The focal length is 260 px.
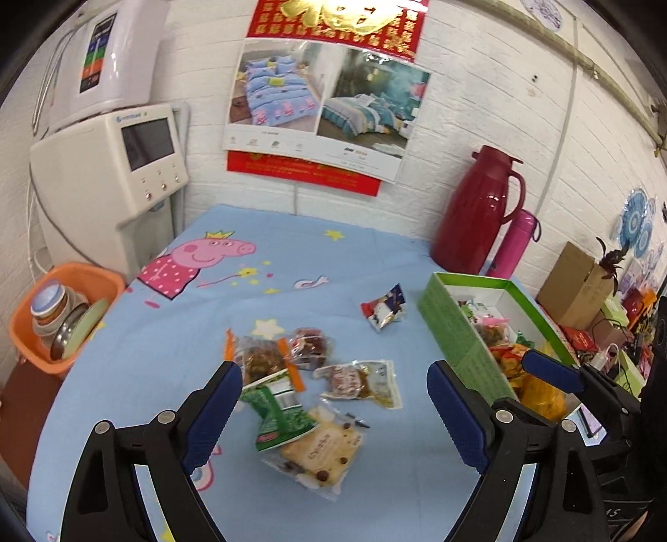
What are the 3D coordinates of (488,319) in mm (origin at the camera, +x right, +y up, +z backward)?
(239, -41, -349)

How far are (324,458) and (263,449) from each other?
5.2cm

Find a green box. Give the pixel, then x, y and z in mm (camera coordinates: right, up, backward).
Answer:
[458,329], at (161, -48, -304)

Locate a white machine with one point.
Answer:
(112, 179)

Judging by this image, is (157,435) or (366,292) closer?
(157,435)

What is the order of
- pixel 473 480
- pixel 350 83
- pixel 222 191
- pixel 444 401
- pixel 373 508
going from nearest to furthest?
pixel 444 401 → pixel 373 508 → pixel 473 480 → pixel 350 83 → pixel 222 191

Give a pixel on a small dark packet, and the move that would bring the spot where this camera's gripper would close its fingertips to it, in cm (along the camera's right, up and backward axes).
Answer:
[385,309], offset (6.9, 1.3, -21.0)

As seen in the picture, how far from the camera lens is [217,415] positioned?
0.081 m

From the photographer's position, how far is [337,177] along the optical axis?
21.07 inches

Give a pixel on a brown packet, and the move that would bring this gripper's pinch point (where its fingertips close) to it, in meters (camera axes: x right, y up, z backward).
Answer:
[358, 382], offset (0.024, -0.055, -0.118)

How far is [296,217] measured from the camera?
597 millimetres

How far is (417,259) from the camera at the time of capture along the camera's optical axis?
55.2 cm

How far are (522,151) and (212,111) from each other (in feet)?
2.529

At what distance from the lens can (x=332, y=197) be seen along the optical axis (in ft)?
1.898

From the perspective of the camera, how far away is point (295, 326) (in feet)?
1.065

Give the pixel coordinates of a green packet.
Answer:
(279, 413)

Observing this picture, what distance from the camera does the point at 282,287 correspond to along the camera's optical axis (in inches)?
15.08

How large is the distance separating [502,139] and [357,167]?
38.5 cm

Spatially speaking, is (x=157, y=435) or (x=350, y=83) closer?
(x=157, y=435)

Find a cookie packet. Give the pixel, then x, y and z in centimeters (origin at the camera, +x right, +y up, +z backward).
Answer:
[321,455], at (-1.2, -14.0, -19.1)

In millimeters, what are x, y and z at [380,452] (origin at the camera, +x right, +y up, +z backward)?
(44, -155, -212)

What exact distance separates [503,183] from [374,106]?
0.316 m

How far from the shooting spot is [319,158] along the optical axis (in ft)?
1.645
